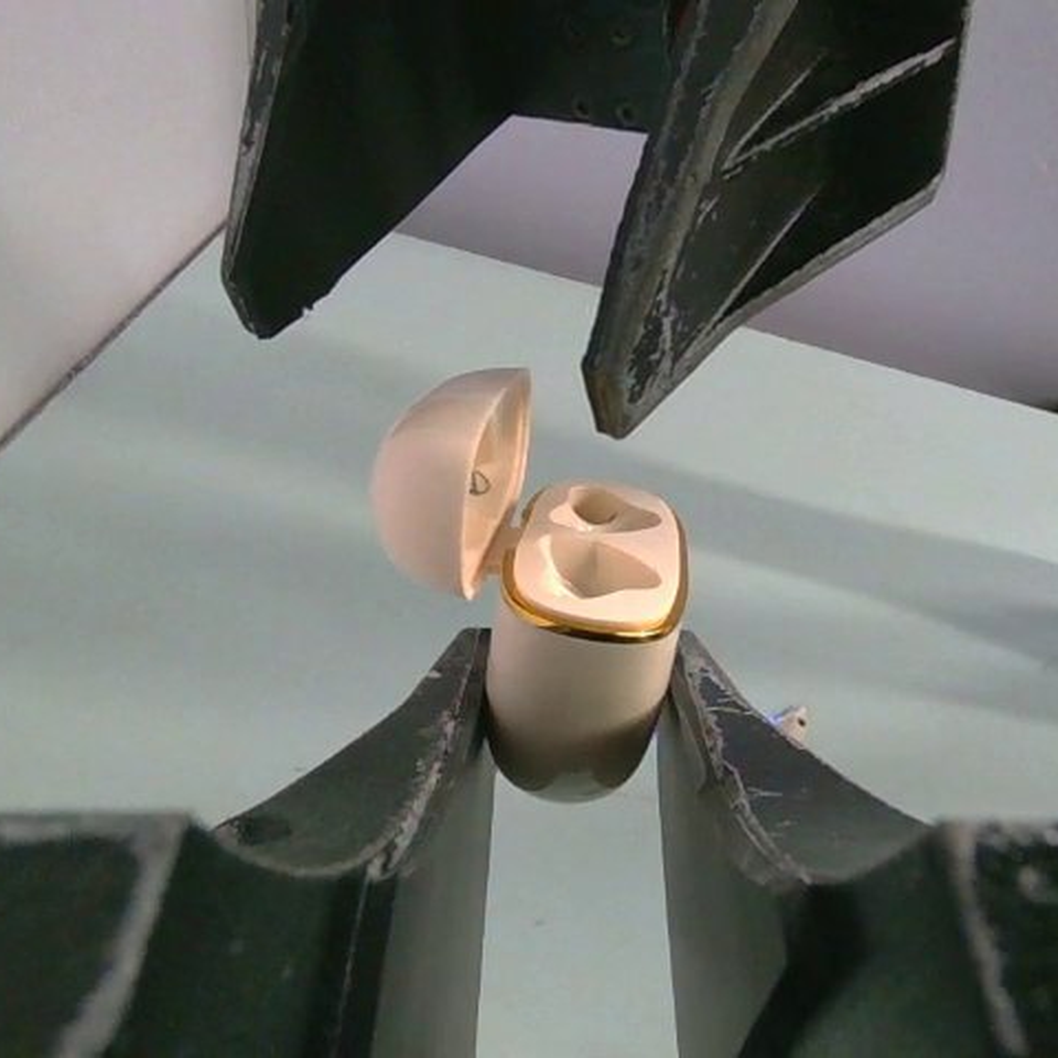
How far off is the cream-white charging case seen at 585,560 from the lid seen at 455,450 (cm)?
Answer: Just about 2.0 centimetres.
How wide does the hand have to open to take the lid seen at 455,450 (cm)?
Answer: About 1.8 centimetres.
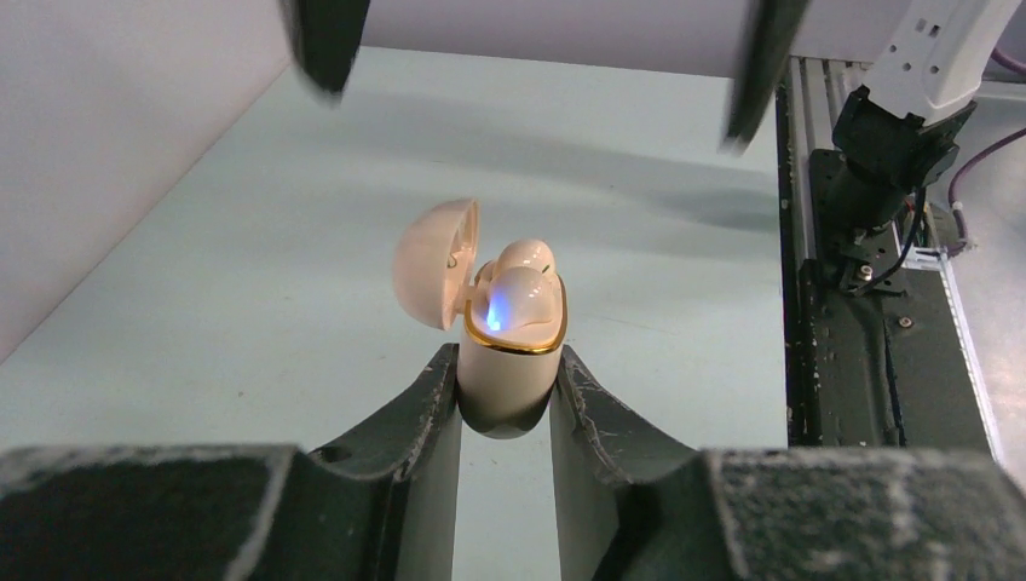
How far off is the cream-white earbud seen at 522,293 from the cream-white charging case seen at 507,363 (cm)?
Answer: Just about 1.5 centimetres.
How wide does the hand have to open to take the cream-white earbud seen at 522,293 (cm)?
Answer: About 1.5 centimetres.
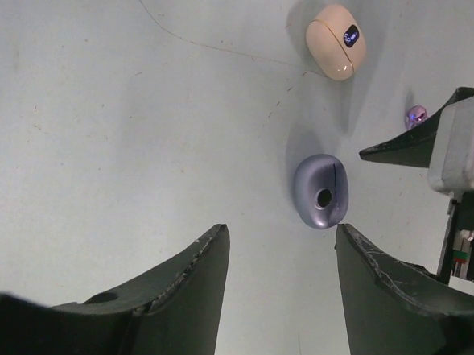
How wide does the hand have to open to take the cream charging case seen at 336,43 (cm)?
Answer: About 4.2 centimetres.
